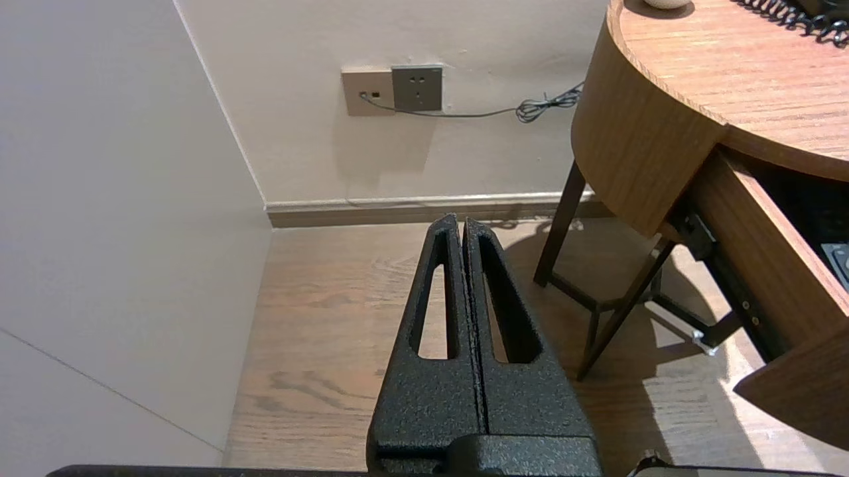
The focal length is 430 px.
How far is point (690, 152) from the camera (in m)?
0.38
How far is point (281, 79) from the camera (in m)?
0.74
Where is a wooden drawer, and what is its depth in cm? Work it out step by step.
Location: (800, 293)
Edges: (736, 270), (794, 228)
Apparent span = √((794 - 736)² + (270 - 228)²) = 72 px
Physical span ≈ 5.7 cm
Depth = focal length × physical span / apparent span = 430 × 5.7 / 72 = 34.0 cm
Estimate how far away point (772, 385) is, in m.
0.34
